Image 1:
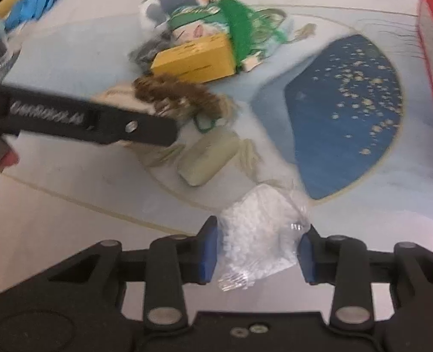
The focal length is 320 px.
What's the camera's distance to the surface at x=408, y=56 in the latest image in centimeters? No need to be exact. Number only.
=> 25
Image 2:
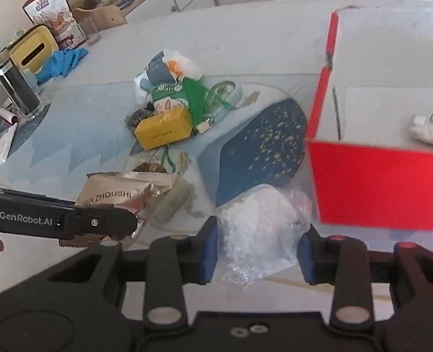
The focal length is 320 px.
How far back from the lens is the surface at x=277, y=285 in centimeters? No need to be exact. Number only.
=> 26
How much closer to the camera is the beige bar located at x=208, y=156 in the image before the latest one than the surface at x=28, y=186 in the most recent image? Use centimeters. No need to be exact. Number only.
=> 27
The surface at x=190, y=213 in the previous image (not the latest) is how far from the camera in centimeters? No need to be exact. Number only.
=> 23
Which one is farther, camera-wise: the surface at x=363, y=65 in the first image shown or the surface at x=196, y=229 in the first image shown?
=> surface at x=363, y=65 in the first image shown
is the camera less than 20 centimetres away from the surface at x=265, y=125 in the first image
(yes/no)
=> No
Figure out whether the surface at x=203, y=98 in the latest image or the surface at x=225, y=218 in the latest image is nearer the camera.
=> surface at x=225, y=218 in the latest image
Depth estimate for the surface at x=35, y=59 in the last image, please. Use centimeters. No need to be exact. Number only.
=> 83
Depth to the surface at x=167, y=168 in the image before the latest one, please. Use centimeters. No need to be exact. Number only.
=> 25
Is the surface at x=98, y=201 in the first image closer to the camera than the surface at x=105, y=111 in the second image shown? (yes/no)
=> Yes
